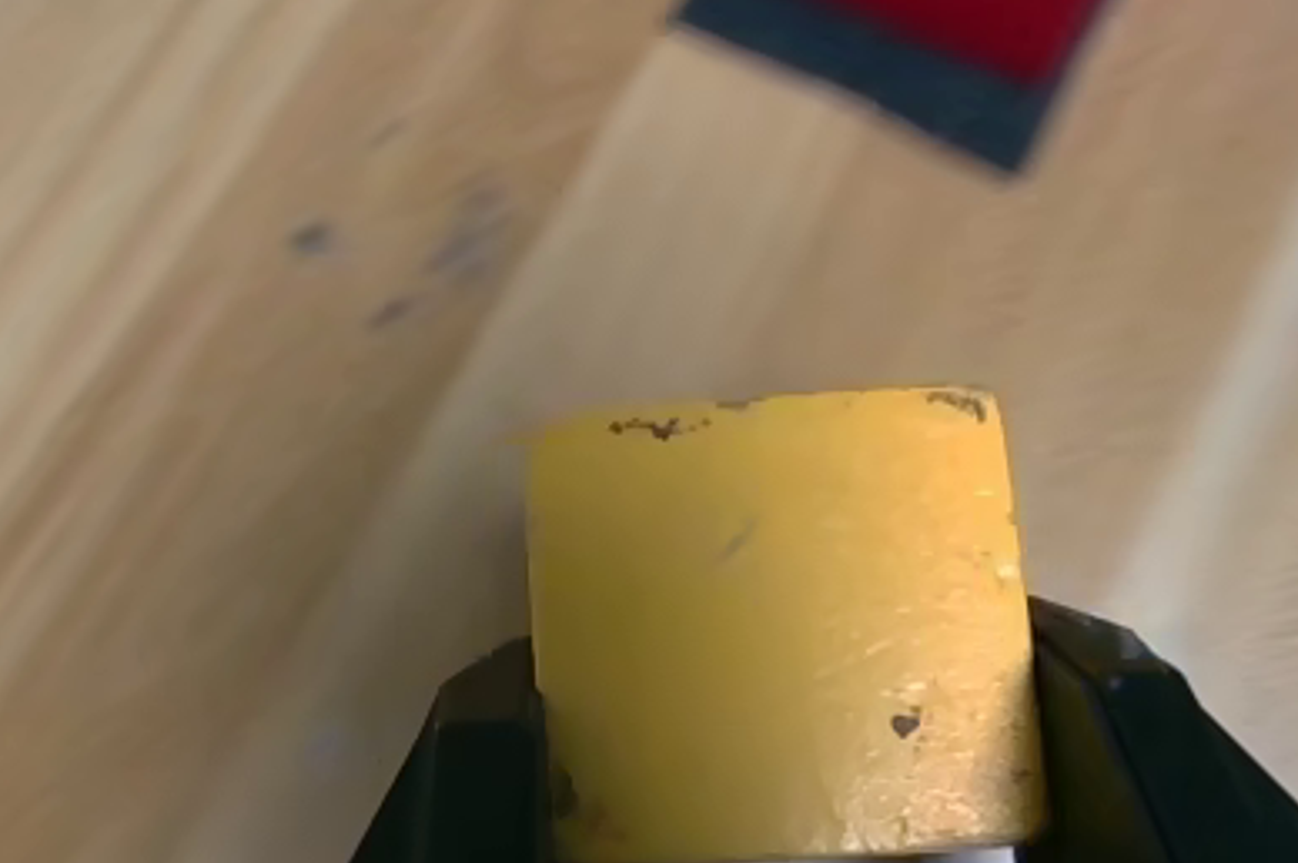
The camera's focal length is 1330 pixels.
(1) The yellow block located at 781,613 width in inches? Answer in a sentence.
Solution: It's about 1.6 in across.
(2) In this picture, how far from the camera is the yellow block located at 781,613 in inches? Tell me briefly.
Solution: Maybe 4.3 in.
